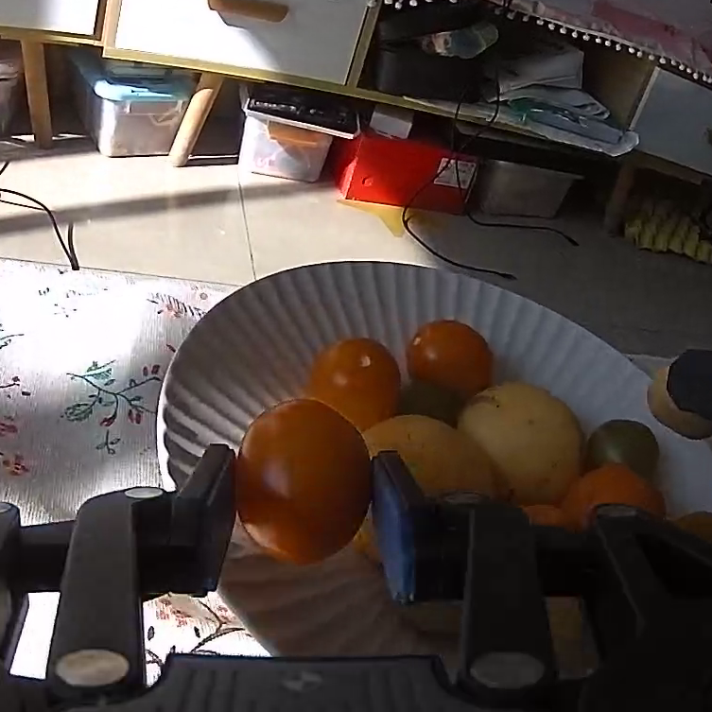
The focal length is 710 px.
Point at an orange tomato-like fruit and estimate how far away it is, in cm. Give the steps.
Position in the image: (446, 353)
Edges: (411, 340), (493, 371)
Apparent size = sqrt((493 - 411)**2 + (371 - 340)**2) = 88 px
Actual size ~ 3.2 cm
Depth = focal length * actual size / apparent size = 710 * 3.2 / 88 = 25.8 cm
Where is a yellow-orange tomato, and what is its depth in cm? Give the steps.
Position in the image: (357, 378)
Edges: (319, 353), (396, 404)
Apparent size = sqrt((396 - 319)**2 + (404 - 353)**2) = 92 px
Actual size ~ 2.9 cm
Depth = focal length * actual size / apparent size = 710 * 2.9 / 92 = 22.4 cm
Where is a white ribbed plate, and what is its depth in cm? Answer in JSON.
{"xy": [247, 356], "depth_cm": 22.9}
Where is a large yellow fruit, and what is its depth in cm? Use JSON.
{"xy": [525, 429], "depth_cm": 22.0}
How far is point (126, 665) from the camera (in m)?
0.061
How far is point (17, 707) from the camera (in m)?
0.052
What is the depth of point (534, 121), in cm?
106.3
